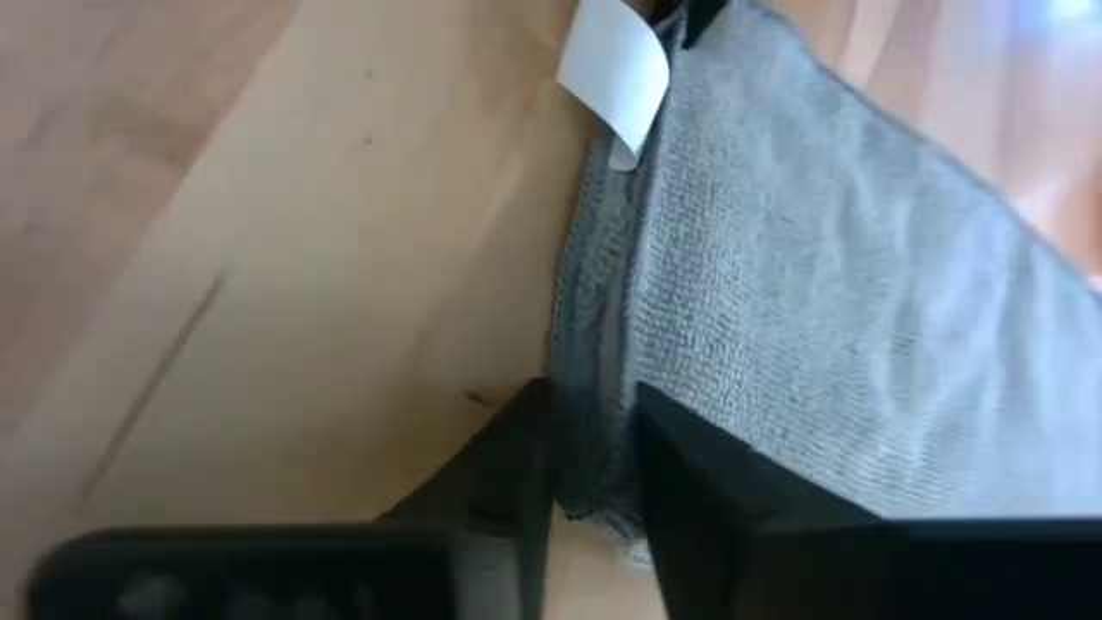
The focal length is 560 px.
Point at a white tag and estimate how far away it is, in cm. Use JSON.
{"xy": [613, 66], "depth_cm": 11.2}
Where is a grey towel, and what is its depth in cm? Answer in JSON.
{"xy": [810, 281], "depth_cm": 14.3}
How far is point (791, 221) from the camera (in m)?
0.141
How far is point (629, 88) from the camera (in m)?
0.113
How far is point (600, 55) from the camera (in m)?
0.112
